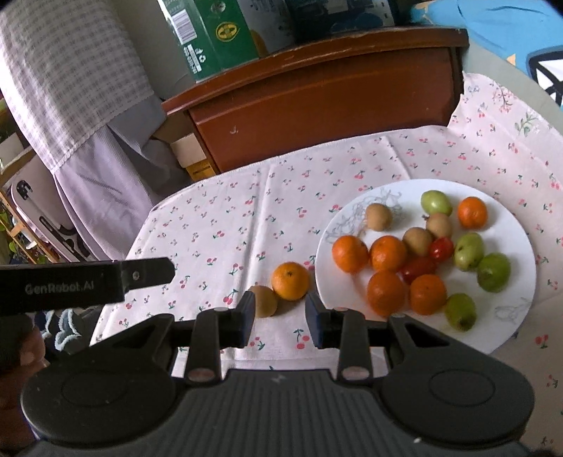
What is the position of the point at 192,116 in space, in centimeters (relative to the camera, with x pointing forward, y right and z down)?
(39.1, -14.4, -20.2)

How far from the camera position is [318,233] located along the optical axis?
0.911 feet

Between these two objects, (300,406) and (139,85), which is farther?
(139,85)

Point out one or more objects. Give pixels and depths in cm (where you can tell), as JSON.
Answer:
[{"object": "brown fruit", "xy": [264, 300], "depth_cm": 21.8}, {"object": "cherry-print tablecloth", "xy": [225, 225], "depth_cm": 34.6}, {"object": "white plate", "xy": [510, 225]}]

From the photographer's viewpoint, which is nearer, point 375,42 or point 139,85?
point 375,42

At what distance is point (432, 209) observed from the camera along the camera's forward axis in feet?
0.712

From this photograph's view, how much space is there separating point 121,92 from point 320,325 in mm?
669

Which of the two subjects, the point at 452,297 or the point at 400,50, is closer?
the point at 452,297

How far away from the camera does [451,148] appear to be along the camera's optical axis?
0.299 m

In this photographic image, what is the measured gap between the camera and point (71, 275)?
98 mm

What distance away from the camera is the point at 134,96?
518 mm

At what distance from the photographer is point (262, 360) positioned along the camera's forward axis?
196mm

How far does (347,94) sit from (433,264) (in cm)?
28.3

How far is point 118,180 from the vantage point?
1.763 ft

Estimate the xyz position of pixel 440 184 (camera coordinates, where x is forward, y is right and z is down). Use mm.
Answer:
(245, 178, -58)

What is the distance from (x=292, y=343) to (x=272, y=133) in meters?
0.325

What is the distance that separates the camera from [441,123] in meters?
0.342

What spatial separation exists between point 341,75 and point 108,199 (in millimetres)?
588
